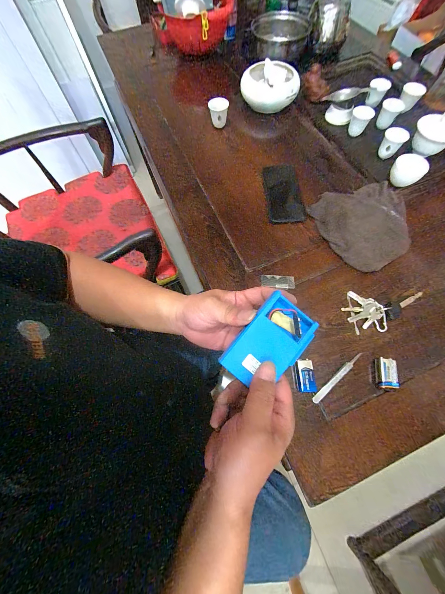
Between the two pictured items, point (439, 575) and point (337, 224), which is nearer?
point (337, 224)

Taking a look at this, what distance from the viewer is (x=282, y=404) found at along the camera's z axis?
236 mm

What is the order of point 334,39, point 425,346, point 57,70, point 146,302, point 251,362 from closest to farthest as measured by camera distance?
point 251,362 < point 146,302 < point 425,346 < point 334,39 < point 57,70

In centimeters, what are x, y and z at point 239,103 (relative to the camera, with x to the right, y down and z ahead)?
(4.6, -51.8, 59.8)

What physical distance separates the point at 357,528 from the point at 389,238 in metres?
1.04

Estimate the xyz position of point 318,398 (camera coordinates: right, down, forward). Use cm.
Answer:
(14.5, 15.3, 33.8)

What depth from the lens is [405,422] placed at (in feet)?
1.07

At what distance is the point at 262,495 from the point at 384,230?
1.877 feet

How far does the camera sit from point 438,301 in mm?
396

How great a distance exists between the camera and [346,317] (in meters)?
0.39

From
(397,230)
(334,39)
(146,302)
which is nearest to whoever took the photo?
(146,302)

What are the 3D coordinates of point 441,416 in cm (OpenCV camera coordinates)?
(31.9, 17.4, 32.5)

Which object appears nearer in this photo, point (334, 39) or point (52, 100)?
point (334, 39)

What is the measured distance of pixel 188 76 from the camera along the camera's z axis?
0.84 meters

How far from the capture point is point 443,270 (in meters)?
0.42

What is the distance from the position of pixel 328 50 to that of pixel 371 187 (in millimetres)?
555

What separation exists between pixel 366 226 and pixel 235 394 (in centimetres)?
39.2

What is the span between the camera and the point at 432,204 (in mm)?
482

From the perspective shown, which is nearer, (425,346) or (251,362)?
(251,362)

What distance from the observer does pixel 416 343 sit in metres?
0.37

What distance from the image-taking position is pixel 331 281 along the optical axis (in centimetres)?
41.6

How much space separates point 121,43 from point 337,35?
715 mm

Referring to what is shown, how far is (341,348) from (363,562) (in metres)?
0.90
